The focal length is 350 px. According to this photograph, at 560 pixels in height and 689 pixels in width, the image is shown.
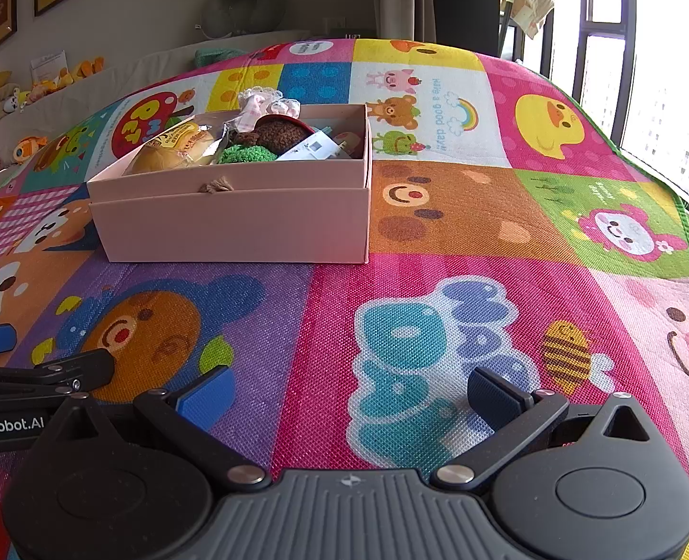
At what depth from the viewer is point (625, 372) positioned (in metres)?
0.144

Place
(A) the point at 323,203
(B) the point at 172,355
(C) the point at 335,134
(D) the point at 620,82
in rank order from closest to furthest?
(B) the point at 172,355 < (A) the point at 323,203 < (C) the point at 335,134 < (D) the point at 620,82

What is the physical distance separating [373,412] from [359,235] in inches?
4.18

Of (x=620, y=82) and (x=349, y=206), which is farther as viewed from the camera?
(x=620, y=82)

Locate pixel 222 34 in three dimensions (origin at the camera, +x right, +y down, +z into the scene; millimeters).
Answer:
(-440, -877, 991)

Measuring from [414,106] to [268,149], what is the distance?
0.849ft

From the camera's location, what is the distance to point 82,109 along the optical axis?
104.1 centimetres

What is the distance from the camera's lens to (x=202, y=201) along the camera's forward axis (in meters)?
0.200

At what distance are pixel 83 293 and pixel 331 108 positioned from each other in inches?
10.10

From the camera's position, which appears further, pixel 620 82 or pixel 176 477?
pixel 620 82

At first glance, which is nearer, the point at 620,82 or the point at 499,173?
the point at 499,173

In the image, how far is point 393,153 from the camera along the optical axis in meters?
0.397

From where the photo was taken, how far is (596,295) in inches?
7.71

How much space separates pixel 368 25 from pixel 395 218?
3.633ft

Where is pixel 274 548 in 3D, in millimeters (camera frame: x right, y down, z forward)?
(-10, 37, 38)

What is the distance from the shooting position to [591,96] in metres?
2.101

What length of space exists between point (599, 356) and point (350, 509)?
0.176 m

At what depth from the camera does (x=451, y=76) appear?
1.403ft

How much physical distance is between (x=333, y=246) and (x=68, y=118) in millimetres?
1598

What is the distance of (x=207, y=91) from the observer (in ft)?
1.442

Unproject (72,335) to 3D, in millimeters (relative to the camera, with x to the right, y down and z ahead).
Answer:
(-171, 34, 172)

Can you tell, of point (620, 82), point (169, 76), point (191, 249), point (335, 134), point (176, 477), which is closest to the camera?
point (176, 477)

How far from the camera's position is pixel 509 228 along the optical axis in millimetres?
259
